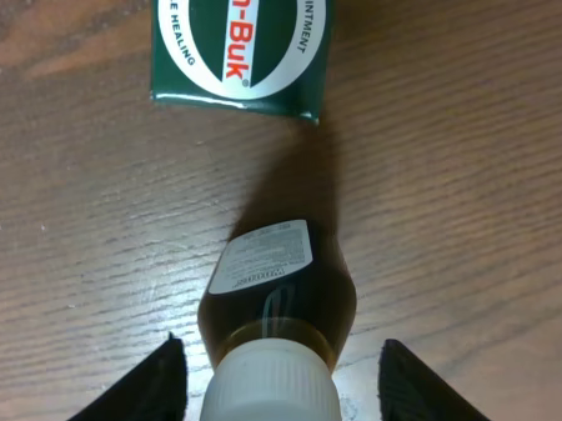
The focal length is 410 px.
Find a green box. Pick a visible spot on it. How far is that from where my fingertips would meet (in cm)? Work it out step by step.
Where the fingertips would meet: pixel (281, 372), depth ≈ 9.5 cm
Green box: pixel (215, 35), depth ≈ 13.5 cm
Ahead = object depth − fingertip depth = 13.5 − 9.5 = 4.0 cm
Right of the fingertips ≈ -2.2 cm
Down from the fingertips ≈ -9.8 cm
Distance = √(ahead² + right² + down²) = √(4.0² + (-2.2)² + (-9.8)²) = 10.8 cm
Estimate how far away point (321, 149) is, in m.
0.172
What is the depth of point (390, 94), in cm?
16.6
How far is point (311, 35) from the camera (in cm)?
13.5
